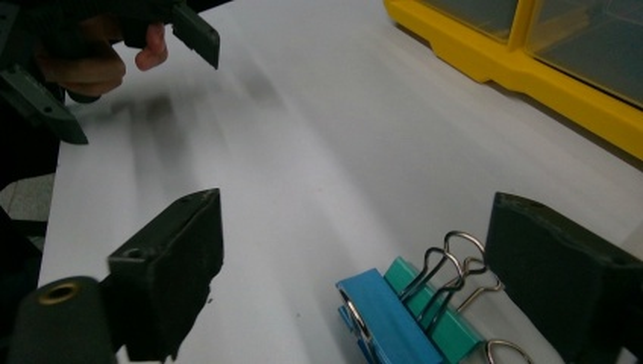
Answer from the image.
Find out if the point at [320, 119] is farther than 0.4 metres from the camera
no

